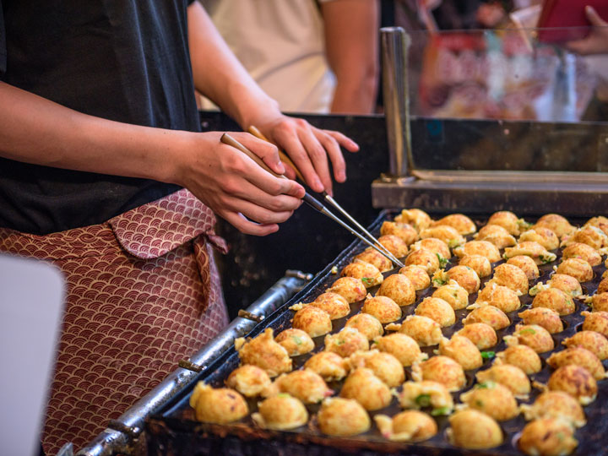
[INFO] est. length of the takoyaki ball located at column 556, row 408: 0.043 meters.
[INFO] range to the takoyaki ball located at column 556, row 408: 0.735 meters.
